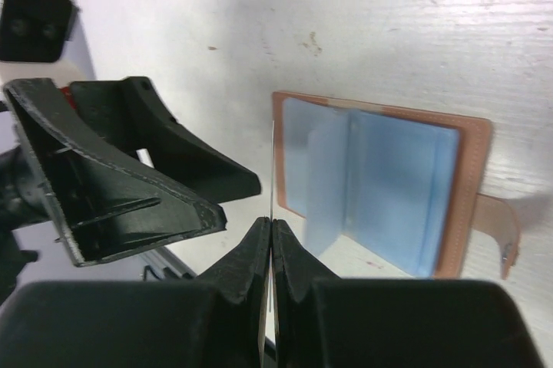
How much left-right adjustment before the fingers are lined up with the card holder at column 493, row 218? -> I'd say 120 millimetres to the right.
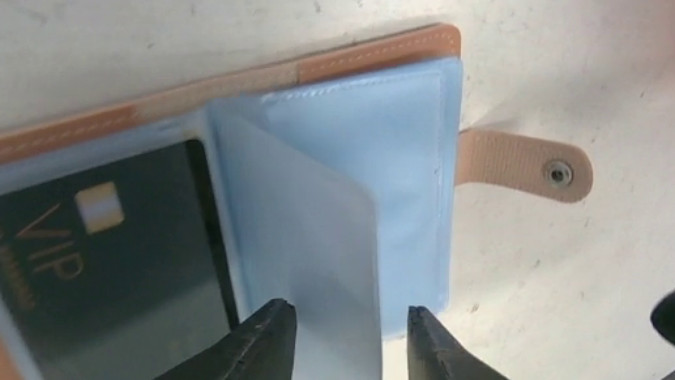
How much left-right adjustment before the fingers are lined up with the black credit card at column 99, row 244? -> I'd say 59 millimetres to the left.
